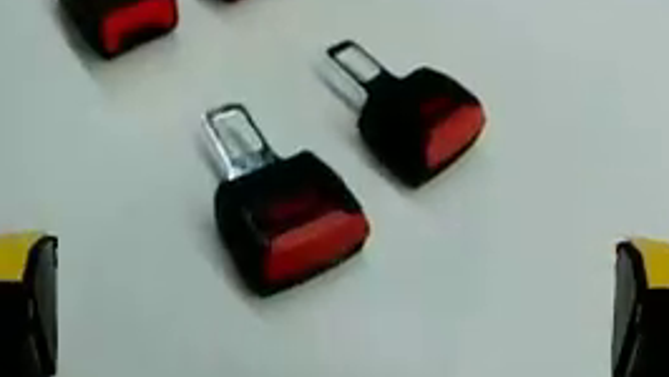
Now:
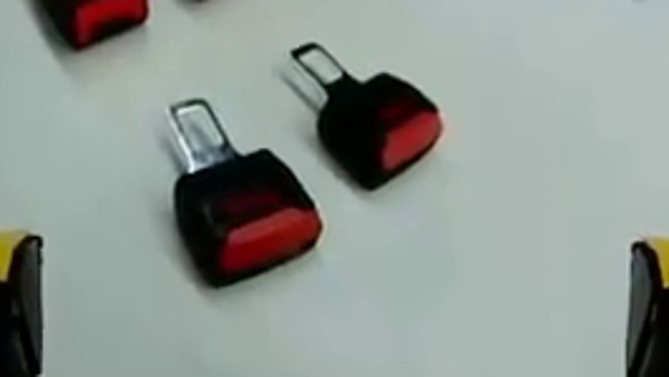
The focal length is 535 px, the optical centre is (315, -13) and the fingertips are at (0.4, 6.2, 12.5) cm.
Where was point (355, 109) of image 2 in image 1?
[396, 106]
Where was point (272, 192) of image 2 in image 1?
[316, 195]
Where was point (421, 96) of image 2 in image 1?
[462, 90]
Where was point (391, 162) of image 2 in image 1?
[435, 158]
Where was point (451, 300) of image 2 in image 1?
[498, 298]
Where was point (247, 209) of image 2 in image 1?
[291, 214]
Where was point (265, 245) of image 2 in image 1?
[310, 250]
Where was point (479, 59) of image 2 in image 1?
[508, 48]
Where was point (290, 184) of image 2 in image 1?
[334, 186]
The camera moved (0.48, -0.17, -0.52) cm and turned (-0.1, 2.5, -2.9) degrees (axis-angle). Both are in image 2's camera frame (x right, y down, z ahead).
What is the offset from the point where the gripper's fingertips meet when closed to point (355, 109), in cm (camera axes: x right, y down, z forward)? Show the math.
In image 1: (396, 106)
Lens distortion: too large to triangulate
Depth ≈ 25.7 cm
Right of the camera ≈ 2.0 cm
Down from the camera ≈ 6.0 cm
Offset = (right, down, depth) - fingertips = (2.0, 6.0, 25.7) - (0.4, 6.2, 12.5) = (1.6, -0.2, 13.2) cm
Between the fingers? no
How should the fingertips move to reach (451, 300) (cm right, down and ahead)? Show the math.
In image 1: (498, 298)
Lens distortion: too large to triangulate
Depth ≈ 21.1 cm
Right of the camera ≈ 6.3 cm
Down from the camera ≈ 14.4 cm
Offset = (right, down, depth) - fingertips = (6.3, 14.4, 21.1) - (0.4, 6.2, 12.5) = (5.9, 8.2, 8.6) cm
Between the fingers? no
